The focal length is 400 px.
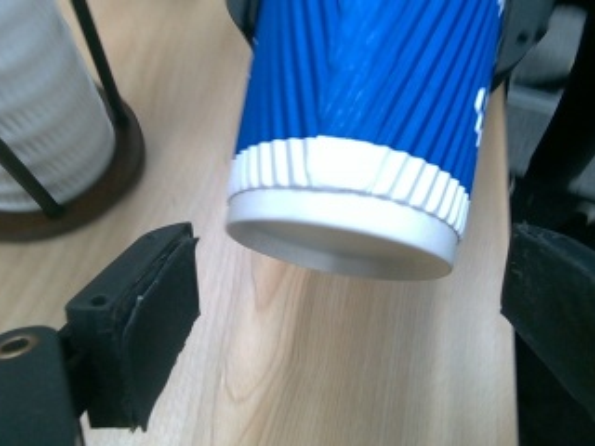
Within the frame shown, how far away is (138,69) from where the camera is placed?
26.6 centimetres

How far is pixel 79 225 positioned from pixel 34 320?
0.048 metres

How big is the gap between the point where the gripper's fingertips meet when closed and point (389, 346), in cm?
9.8

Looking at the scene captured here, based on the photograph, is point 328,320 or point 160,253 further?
point 328,320

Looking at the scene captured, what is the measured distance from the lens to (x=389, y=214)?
81 mm

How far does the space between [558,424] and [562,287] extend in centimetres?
21.5

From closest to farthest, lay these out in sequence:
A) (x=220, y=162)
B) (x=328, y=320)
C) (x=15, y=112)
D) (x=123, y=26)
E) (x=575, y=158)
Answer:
1. (x=15, y=112)
2. (x=328, y=320)
3. (x=220, y=162)
4. (x=123, y=26)
5. (x=575, y=158)

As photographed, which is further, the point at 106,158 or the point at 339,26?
the point at 106,158

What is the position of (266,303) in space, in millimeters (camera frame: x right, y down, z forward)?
(-15, 39, 196)

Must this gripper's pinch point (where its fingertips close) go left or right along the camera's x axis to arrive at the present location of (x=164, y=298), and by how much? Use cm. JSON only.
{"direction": "left", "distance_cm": 3.9}

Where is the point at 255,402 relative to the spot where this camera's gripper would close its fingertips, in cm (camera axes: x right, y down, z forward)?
(-3.1, 7.1, 6.1)

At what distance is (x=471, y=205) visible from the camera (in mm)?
235

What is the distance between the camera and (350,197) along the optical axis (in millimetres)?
80

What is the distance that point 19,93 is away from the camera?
15.1cm

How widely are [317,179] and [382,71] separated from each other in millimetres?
26

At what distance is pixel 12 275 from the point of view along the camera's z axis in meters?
0.191

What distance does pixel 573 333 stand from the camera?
0.074 meters

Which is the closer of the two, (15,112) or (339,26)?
(339,26)

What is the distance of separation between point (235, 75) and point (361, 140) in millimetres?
217

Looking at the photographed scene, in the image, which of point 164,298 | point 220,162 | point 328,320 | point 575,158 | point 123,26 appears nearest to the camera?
point 164,298

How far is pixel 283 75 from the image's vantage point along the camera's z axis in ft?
0.285

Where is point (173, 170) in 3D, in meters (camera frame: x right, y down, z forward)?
(-0.070, -0.030, 0.230)

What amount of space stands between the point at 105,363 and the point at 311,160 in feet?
0.169

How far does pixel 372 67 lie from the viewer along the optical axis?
8.1 cm

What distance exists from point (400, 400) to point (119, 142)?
19.4 cm

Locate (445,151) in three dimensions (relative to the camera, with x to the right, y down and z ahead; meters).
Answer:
(0.031, -0.015, 0.085)

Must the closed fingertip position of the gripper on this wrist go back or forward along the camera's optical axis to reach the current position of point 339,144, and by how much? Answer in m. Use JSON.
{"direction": "back", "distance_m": 0.032}
